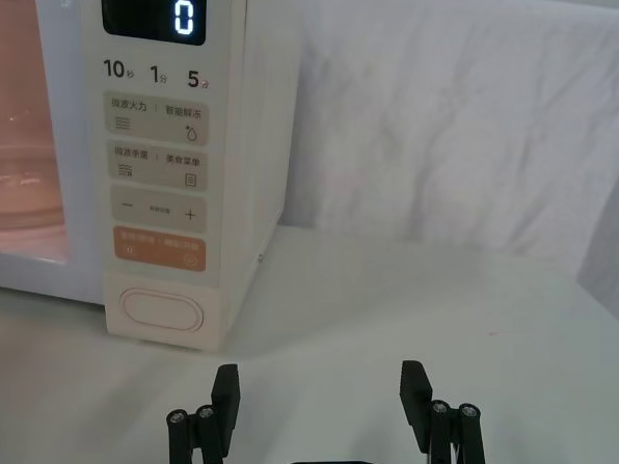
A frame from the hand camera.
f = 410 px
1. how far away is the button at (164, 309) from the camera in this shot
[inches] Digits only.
10.5
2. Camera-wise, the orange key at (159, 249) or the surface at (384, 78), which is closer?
orange key at (159, 249)
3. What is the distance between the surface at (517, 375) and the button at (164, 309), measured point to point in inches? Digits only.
10.7
